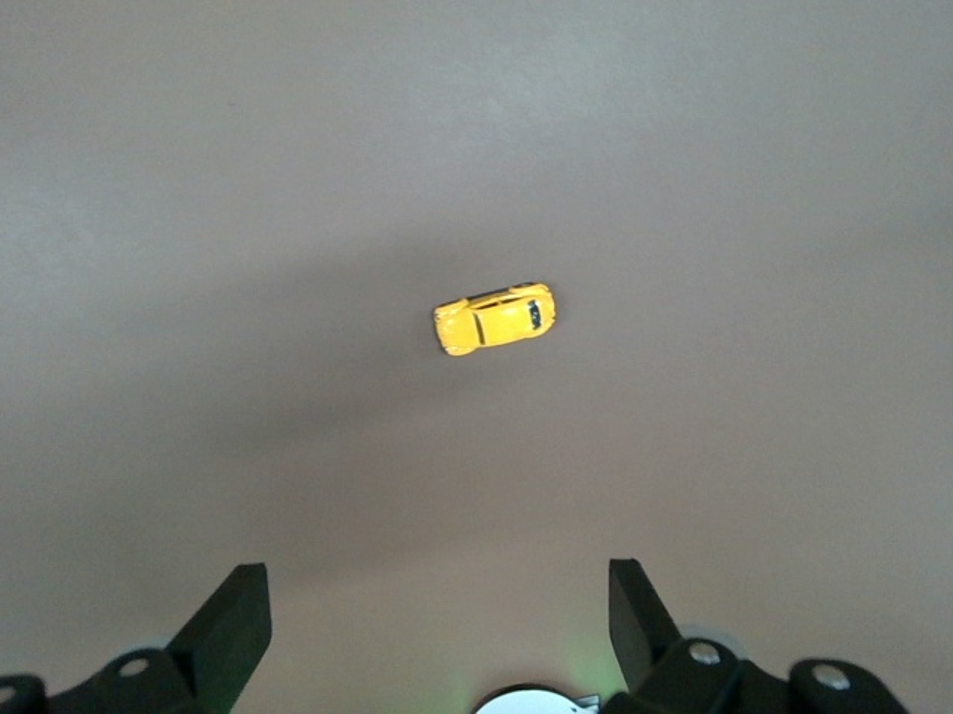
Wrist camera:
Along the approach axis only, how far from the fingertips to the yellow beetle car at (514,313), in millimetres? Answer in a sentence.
The axial distance from the jaws to the yellow beetle car at (514,313) is 341 millimetres.
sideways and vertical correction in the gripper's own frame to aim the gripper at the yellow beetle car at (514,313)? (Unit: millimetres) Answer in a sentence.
To center the yellow beetle car at (514,313) on the tool axis, the gripper moves 44 millimetres right and 60 millimetres up.
